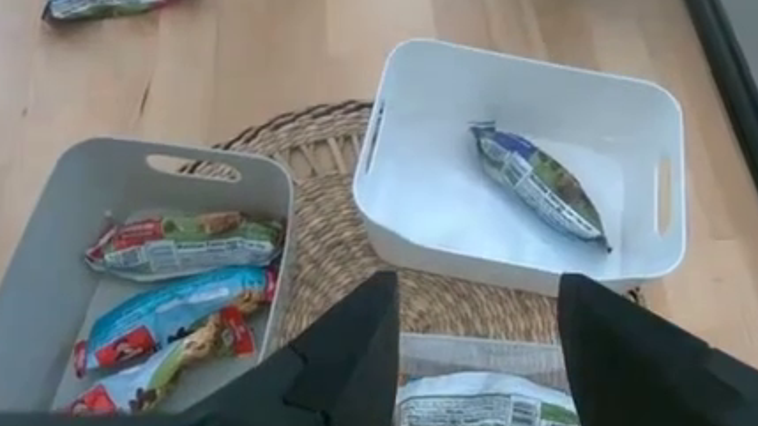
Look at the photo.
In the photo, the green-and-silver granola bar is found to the right of the gripper.
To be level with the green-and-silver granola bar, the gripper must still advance 299 millimeters.
